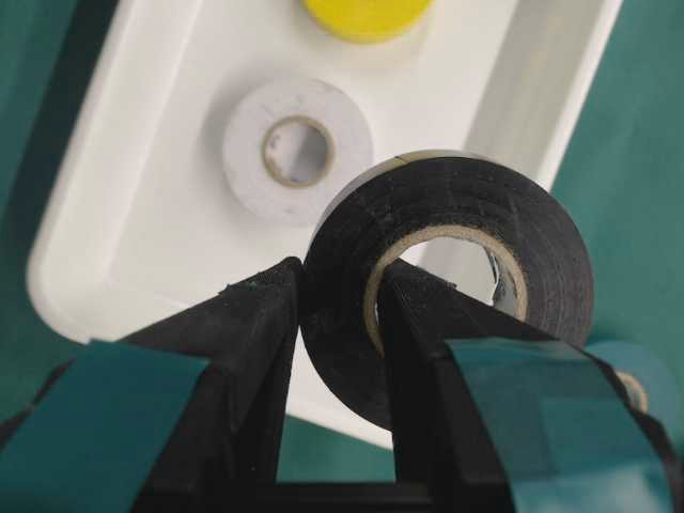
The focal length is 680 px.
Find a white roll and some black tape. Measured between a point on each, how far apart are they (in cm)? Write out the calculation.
White roll: pixel (297, 141), depth: about 35.1 cm
Black tape: pixel (390, 203), depth: about 14.6 cm
Difference in the image plane: about 5.5 cm
Depth difference = 35.1 - 14.6 = 20.5 cm
Total distance = sqrt(difference in the image plane^2 + depth difference^2) = sqrt(5.5^2 + 20.5^2) = 21.2 cm
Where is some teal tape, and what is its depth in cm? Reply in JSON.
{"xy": [83, 453], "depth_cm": 7.4}
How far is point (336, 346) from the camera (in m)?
0.157
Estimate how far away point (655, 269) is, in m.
0.371
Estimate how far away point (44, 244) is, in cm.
31.3
